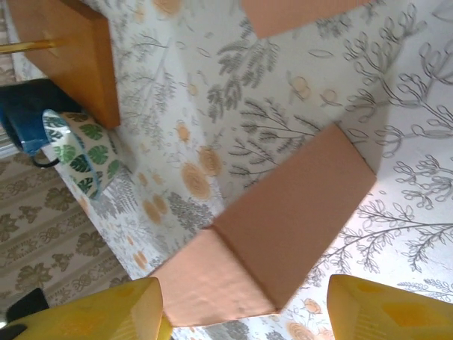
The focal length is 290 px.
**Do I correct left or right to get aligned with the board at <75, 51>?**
left

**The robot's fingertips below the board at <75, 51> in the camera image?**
yes

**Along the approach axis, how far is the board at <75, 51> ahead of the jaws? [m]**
0.263

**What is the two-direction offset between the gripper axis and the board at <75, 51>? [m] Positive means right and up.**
[-0.173, 0.065]

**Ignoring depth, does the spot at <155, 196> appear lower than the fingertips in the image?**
no

